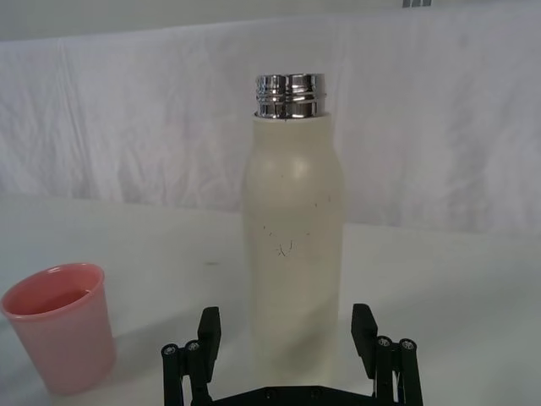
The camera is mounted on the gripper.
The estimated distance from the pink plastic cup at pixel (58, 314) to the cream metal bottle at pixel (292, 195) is 0.18 m.
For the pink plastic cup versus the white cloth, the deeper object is the white cloth.
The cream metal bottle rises 0.22 m from the table.
